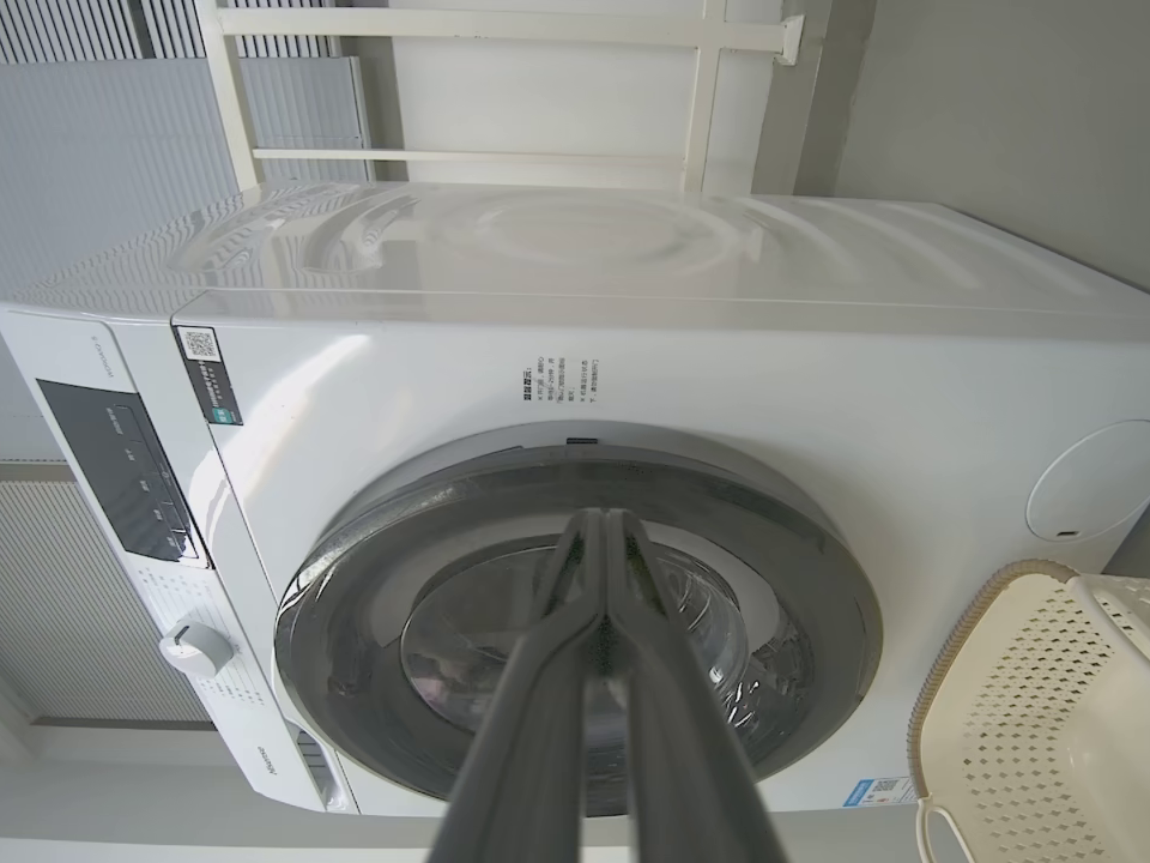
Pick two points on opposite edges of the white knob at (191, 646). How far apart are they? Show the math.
Actual span: about 5.1 cm
Opposite edges: (170, 631), (220, 668)
Span in pixels = sqrt((220 - 170)^2 + (668 - 631)^2) = 62 px
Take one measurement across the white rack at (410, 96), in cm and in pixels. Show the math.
Actual span: about 79.9 cm
Opposite edges: (216, 96), (714, 96)
Span in pixels = 714 - 216 = 498 px
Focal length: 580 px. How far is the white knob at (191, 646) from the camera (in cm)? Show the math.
Distance from the camera = focal length * actual span / span in pixels = 580 * 5.1 / 62 = 47.7 cm
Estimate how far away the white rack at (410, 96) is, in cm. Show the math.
Distance from the camera = focal length * actual span / span in pixels = 580 * 79.9 / 498 = 93.1 cm
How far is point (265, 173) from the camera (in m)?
1.025
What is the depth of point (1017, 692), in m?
0.485
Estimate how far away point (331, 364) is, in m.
0.348
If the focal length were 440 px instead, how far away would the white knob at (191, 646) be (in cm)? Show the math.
Distance from the camera = focal length * actual span / span in pixels = 440 * 5.1 / 62 = 36.2 cm
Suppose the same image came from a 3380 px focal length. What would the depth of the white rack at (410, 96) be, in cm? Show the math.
Distance from the camera = focal length * actual span / span in pixels = 3380 * 79.9 / 498 = 542.3 cm
